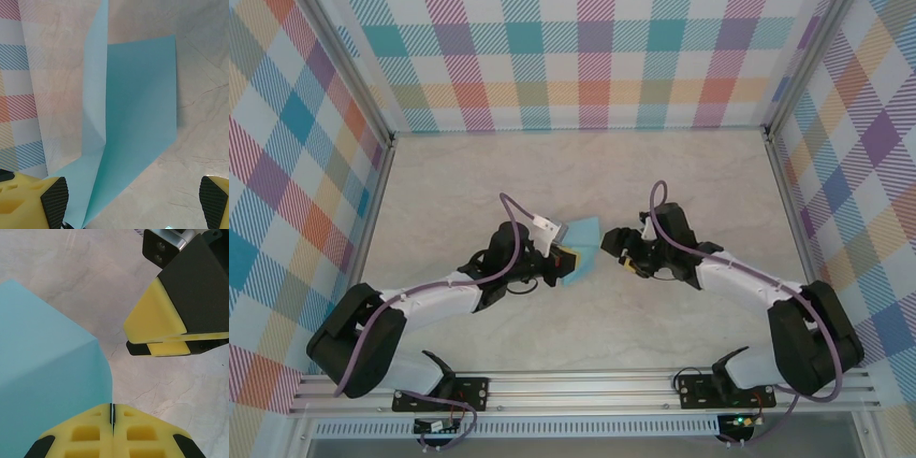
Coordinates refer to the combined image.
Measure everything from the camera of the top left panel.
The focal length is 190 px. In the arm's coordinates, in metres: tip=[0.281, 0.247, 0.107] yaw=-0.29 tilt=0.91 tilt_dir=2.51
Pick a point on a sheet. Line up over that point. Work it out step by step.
Sheet: pixel (137, 105)
Spot straight below the gripper: (224, 142)
Offset right in the picture ≈ -0.104 m
Offset up in the picture ≈ 0.020 m
Picture right, in the arm's axes = (cos(yaw), sin(yaw)) = (cos(-0.29), sin(-0.29)) = (0.958, -0.286)
Picture up, in the arm's axes = (-sin(yaw), cos(yaw)) = (0.286, 0.958)
Move = offset right * picture right + offset up * picture up = -0.104 * (0.958, -0.286) + 0.020 * (0.286, 0.958) = (-0.094, 0.049) m
New position = tip + move = (0.281, 0.247) + (-0.094, 0.049) = (0.187, 0.296) m
Distance to move = sqrt((-0.094)^2 + 0.049^2) = 0.106 m
Lined up before moving (within 0.02 m)? 0.106 >= 0.02, so no
